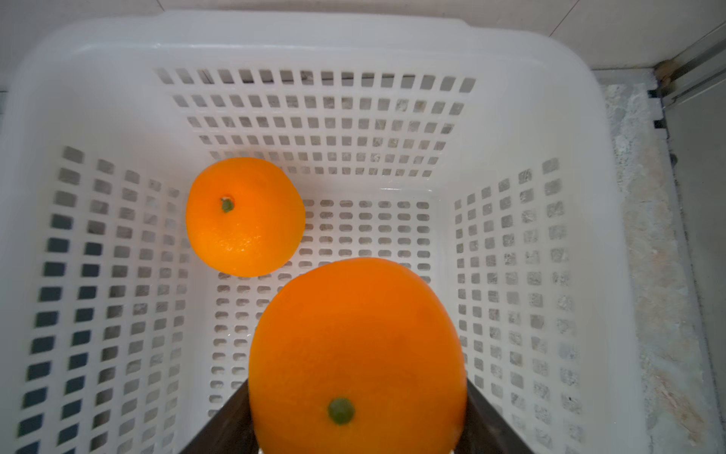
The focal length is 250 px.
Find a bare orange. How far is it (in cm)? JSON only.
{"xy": [355, 334], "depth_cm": 6.9}
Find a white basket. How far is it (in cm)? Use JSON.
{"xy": [314, 43], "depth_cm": 12.1}
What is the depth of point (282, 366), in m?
0.069
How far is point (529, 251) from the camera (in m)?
0.135
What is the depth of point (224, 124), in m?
0.159
